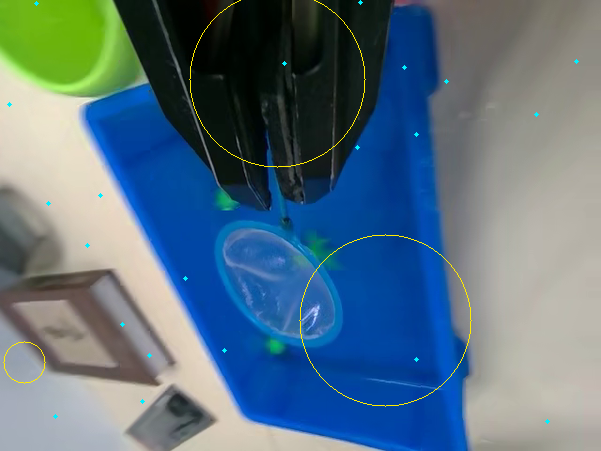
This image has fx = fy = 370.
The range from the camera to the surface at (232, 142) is 6.5 centimetres.
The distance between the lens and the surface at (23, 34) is 23.0 centimetres.
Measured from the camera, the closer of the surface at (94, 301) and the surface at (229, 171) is the surface at (229, 171).
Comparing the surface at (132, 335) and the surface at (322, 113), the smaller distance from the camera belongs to the surface at (322, 113).
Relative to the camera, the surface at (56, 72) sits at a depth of 22.6 centimetres.
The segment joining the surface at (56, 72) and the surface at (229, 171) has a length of 22.4 centimetres.
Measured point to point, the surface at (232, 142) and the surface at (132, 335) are 47.3 centimetres apart.
